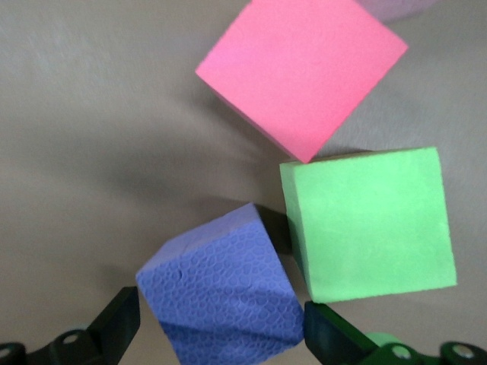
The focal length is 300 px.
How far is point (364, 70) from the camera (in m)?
0.105
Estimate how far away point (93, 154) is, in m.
0.183
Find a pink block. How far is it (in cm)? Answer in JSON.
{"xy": [294, 64], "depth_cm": 10.8}
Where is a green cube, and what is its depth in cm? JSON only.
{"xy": [367, 217], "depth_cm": 11.3}
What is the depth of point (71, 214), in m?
0.188
